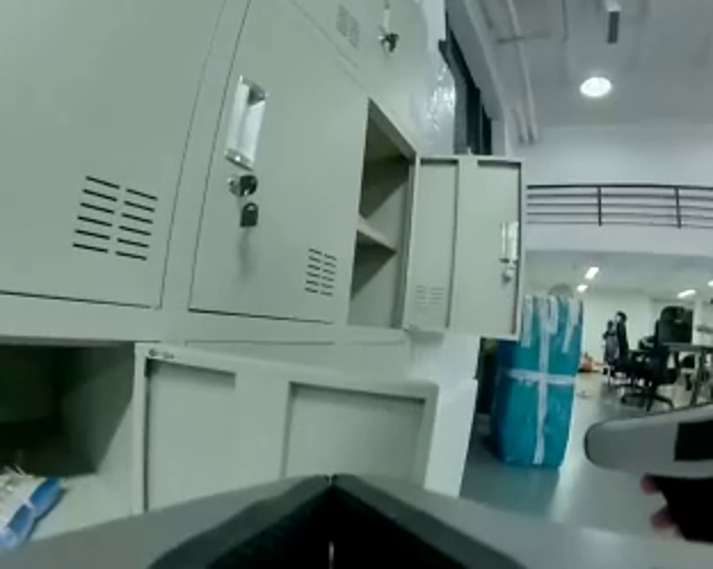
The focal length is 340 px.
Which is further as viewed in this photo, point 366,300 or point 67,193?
point 366,300

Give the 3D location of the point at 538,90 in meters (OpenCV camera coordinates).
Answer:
(2.987, -3.190, 4.997)

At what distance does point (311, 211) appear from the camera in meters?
0.47

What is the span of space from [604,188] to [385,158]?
231.76 inches

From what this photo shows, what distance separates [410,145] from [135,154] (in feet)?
2.09

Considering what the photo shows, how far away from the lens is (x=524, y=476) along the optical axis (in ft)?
4.92

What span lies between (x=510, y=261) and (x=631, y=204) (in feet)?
19.47

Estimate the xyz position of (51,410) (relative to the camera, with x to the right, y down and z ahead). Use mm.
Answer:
(-548, 220, 459)

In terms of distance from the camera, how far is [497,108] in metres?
5.15

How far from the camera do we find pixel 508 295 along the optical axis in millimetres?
738

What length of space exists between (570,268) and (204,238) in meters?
5.78

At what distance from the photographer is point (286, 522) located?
0.08m

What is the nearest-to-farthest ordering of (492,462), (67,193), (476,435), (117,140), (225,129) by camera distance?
(67,193), (117,140), (225,129), (492,462), (476,435)

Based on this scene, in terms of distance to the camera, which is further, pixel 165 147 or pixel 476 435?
pixel 476 435

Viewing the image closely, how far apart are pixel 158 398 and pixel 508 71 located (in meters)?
6.07

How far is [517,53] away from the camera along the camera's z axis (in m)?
4.28

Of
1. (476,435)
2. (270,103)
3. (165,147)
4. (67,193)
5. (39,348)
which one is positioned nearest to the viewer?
(67,193)

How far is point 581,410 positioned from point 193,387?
3823 mm

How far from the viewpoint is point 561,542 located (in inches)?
2.43

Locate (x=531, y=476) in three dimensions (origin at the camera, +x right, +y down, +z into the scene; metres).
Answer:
(0.900, 0.949, 1.501)

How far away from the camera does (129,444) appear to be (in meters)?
0.31

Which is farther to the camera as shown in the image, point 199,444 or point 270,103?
point 270,103

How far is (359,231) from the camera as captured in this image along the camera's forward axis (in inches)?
27.45
